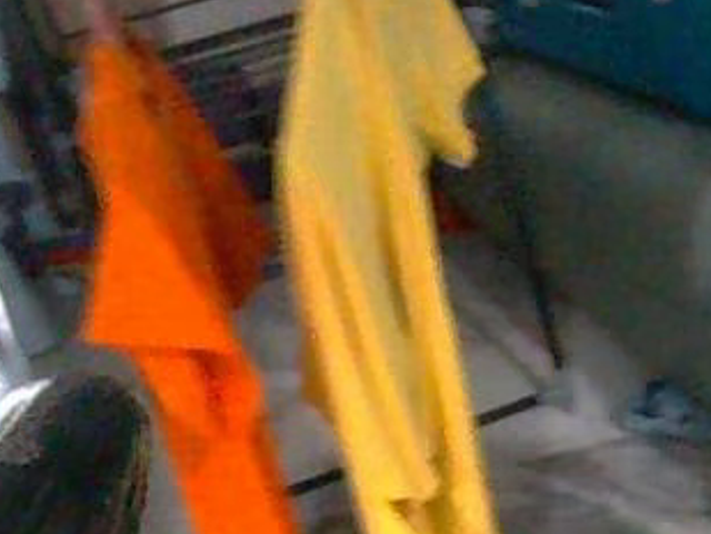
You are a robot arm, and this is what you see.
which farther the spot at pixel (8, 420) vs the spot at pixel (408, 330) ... the spot at pixel (408, 330)
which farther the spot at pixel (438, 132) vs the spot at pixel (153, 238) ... the spot at pixel (438, 132)
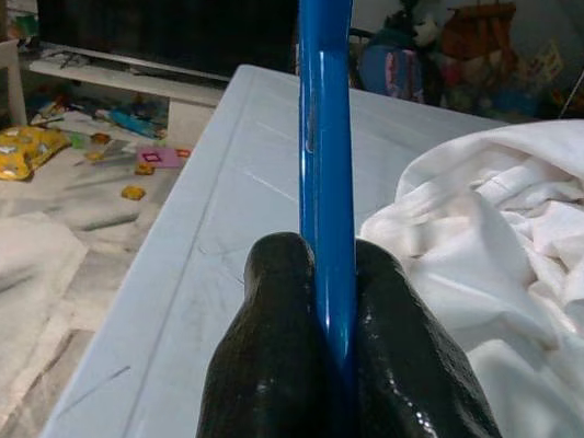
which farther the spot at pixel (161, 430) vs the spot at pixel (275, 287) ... the spot at pixel (161, 430)
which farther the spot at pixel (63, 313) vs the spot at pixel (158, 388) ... the spot at pixel (63, 313)
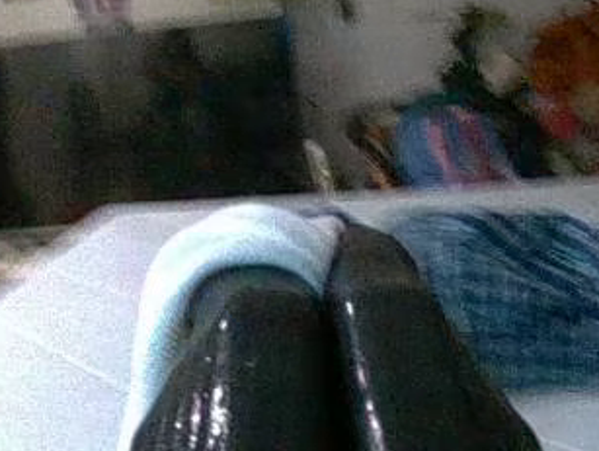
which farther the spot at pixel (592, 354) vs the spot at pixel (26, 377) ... the spot at pixel (26, 377)
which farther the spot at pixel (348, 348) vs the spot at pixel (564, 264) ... the spot at pixel (564, 264)
